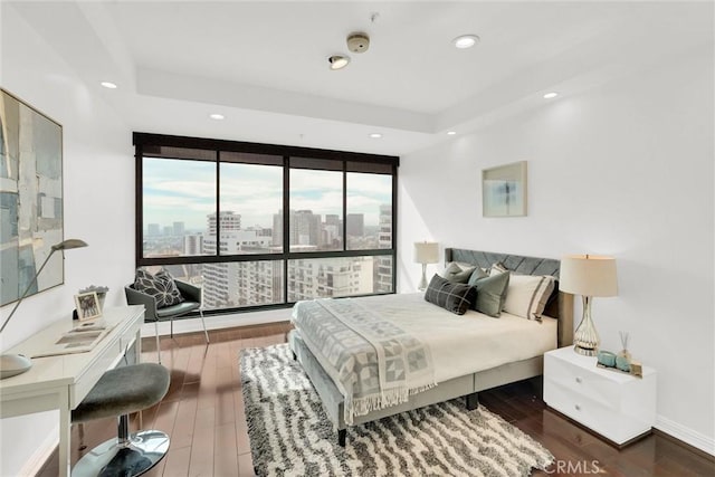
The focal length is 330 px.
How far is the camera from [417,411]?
2490 mm

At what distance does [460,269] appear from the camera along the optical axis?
366 centimetres

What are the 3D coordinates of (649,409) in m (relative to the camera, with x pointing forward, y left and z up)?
(2.22, -1.94, -1.14)

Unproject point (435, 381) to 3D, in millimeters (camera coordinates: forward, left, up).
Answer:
(2285, -532, -981)

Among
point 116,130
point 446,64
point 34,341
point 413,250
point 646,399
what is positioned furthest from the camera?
point 413,250

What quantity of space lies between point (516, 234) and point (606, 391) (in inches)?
63.4

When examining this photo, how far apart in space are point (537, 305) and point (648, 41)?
6.44 feet

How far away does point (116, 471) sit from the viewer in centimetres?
184

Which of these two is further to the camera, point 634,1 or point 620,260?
point 620,260

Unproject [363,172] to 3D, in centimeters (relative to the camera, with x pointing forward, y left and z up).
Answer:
(528, -10, 104)

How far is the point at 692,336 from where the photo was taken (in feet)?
7.01

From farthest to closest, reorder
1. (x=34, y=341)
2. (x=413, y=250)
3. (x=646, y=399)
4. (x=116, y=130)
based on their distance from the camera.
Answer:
1. (x=413, y=250)
2. (x=116, y=130)
3. (x=646, y=399)
4. (x=34, y=341)

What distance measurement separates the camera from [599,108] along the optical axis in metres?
2.63

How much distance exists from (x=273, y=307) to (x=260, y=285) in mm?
365

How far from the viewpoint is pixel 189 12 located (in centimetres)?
204

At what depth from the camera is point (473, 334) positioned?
2490 mm

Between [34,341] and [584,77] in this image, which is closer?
[34,341]

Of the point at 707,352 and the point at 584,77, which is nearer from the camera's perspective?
the point at 707,352

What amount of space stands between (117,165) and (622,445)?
474cm

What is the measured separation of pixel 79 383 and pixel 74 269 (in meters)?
1.31

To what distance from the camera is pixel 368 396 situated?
207 cm

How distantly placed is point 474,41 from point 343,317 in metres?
2.32

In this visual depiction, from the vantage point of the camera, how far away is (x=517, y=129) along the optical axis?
3324mm
